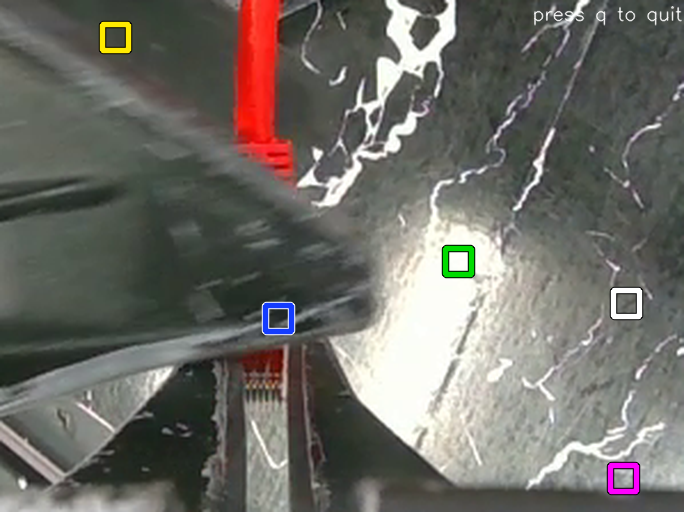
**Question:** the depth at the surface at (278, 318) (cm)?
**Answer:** 10.7 cm

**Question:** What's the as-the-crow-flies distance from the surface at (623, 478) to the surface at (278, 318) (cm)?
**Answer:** 16.5 cm

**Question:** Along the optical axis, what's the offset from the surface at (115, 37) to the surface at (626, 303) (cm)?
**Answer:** 8.8 cm

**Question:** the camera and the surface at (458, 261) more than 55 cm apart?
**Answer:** no

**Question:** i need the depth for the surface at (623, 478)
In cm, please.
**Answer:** 24.2 cm

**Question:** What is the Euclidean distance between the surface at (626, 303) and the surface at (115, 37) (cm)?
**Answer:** 15.2 cm

